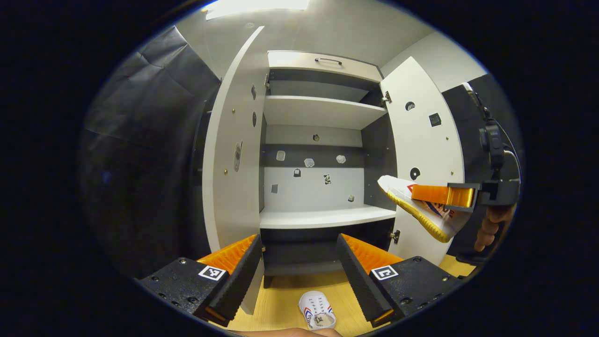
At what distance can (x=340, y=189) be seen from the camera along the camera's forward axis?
683 millimetres

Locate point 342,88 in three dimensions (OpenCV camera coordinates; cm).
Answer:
(19.2, -42.0, 56.4)

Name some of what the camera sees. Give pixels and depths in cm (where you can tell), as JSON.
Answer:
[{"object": "wooden floor", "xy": [286, 299]}, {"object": "cabinet", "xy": [323, 140], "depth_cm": 67.7}]

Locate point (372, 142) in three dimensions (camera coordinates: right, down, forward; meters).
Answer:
(0.326, -0.142, 0.608)

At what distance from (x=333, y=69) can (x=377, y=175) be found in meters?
0.527

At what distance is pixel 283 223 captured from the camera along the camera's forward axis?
0.388m

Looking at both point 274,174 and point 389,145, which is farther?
point 274,174

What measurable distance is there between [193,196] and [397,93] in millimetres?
1076

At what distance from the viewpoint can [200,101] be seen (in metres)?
0.654

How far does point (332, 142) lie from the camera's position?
685mm

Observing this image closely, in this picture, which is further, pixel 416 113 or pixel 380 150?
pixel 380 150

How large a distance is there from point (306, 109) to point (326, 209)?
0.462 metres

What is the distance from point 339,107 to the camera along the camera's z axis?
49.2 centimetres

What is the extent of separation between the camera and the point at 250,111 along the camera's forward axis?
270mm

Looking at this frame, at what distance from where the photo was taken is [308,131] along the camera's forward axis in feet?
2.190

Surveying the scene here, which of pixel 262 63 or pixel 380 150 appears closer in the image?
pixel 262 63

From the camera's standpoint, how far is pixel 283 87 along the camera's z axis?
1.858ft

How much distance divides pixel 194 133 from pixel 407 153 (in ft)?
3.214
